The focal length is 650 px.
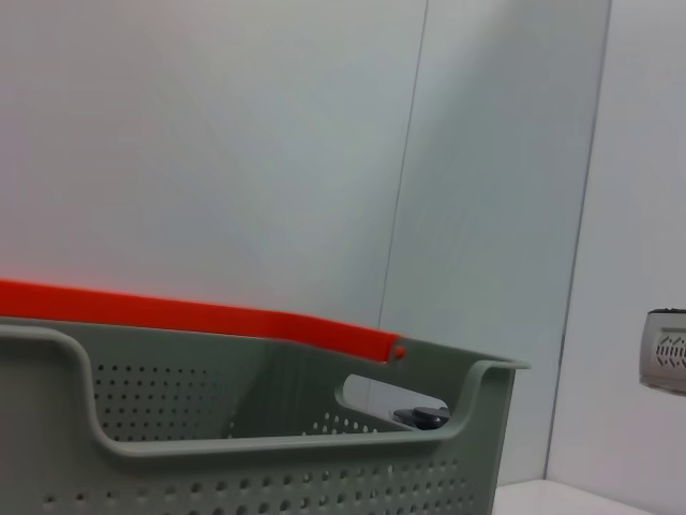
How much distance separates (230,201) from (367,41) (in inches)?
8.40

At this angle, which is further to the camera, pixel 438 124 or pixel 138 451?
pixel 438 124

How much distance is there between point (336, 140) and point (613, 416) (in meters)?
0.558

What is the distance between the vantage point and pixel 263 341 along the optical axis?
1.784ft

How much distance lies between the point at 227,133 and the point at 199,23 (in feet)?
0.280

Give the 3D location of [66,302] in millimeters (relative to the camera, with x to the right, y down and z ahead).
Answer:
(-185, 27, 453)

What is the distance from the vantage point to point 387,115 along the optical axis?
651 mm

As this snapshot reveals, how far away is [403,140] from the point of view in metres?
0.669

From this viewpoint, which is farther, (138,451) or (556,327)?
(556,327)

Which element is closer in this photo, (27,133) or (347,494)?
(347,494)

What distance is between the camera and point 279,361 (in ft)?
1.788

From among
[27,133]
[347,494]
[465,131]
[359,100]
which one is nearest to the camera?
[347,494]

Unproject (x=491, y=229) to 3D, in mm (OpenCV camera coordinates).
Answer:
(187, -40, 786)

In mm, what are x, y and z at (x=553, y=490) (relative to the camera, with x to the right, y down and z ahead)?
(288, 303, 871)

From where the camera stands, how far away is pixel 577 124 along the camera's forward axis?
2.930 feet

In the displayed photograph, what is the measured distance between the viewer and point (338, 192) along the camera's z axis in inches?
24.32

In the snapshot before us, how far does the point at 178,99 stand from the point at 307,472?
33.2cm

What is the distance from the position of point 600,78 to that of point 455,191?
35.8 centimetres

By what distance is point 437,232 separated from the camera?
0.720 metres

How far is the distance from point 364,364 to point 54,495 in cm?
31.4

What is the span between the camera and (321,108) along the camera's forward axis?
23.38 inches

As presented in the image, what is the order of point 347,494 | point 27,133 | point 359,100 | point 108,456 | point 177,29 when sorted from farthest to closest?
point 359,100 > point 177,29 > point 27,133 > point 347,494 > point 108,456

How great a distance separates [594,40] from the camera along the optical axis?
0.902 meters
